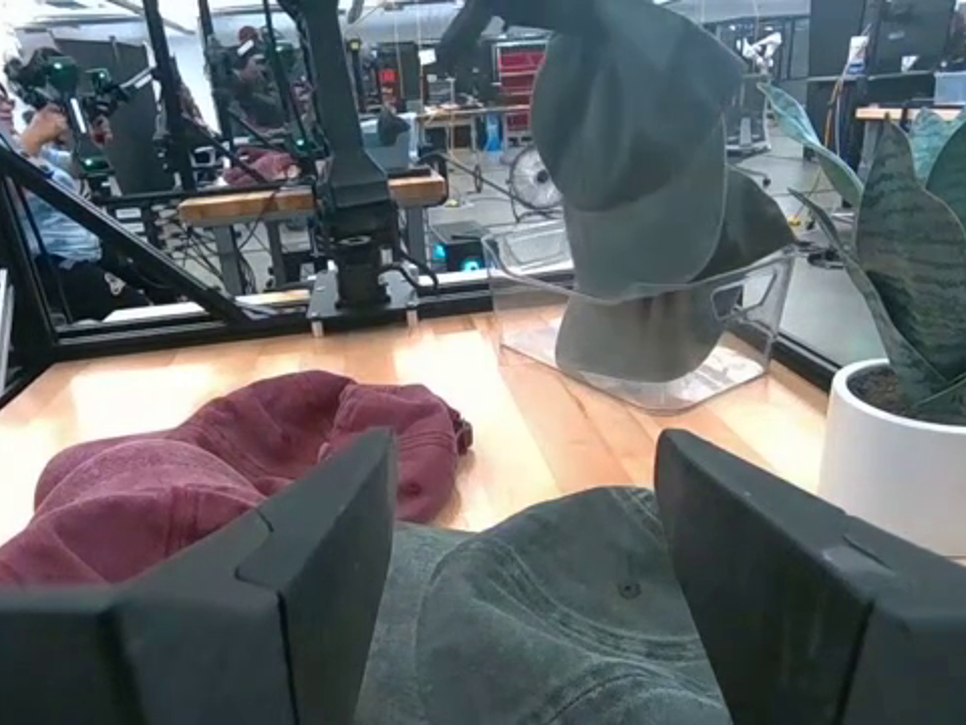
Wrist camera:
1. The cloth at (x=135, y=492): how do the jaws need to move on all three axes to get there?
Left by 6 in; down by 4 in; forward by 6 in
